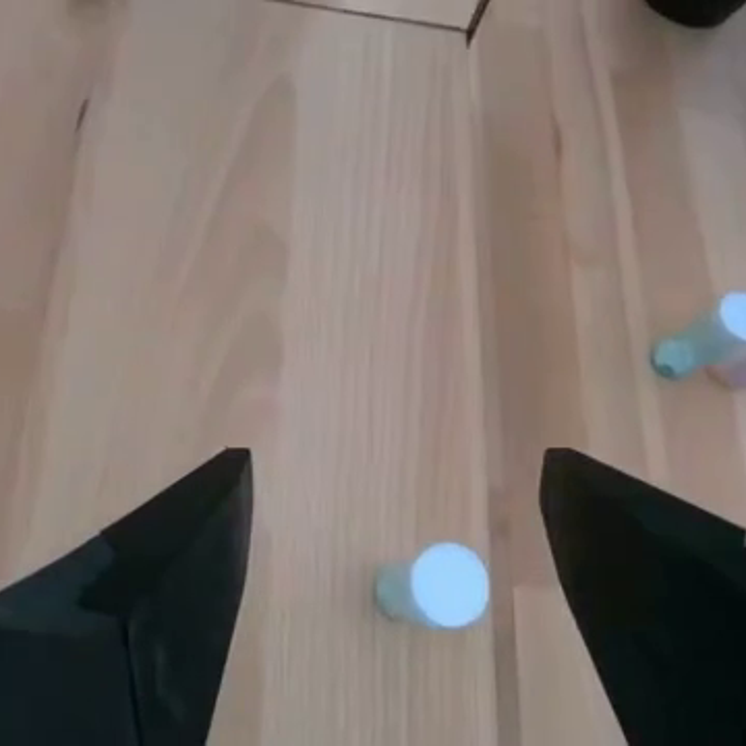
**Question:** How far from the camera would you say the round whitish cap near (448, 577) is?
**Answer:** Roughly 21.4 cm.

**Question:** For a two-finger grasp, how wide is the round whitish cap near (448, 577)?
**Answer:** Roughly 2.5 cm.

